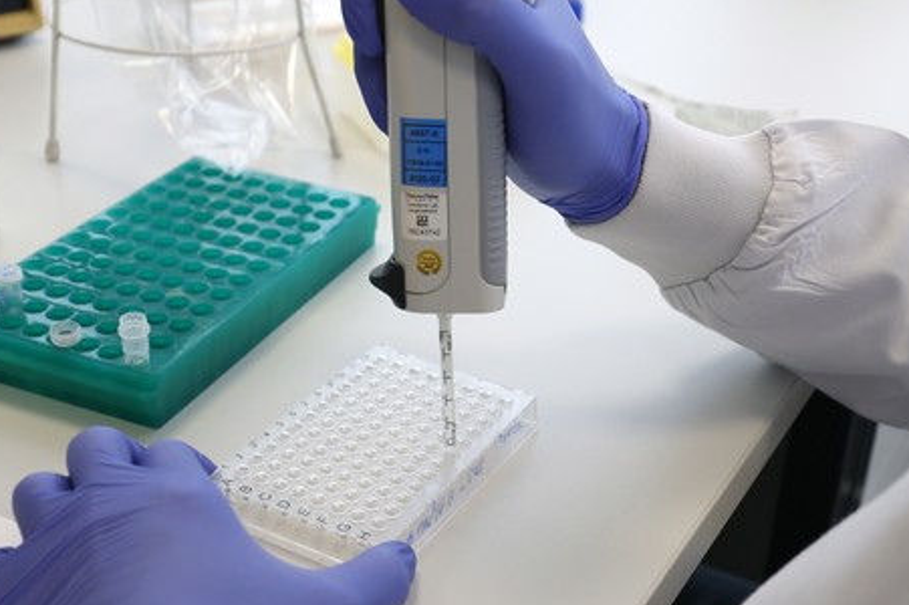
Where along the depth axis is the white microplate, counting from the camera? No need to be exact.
91 cm or so.
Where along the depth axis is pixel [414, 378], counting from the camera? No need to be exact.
97 cm or so.
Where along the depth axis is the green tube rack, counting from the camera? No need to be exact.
101 cm or so.
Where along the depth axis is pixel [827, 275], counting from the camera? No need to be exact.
95 cm or so.
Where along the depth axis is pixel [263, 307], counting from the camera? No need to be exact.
100 cm or so.
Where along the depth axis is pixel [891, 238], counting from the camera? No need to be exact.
95 cm or so.
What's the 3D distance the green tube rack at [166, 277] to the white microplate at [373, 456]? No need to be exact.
Straight line: 17 cm.
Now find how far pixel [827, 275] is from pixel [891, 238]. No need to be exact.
roughly 4 cm
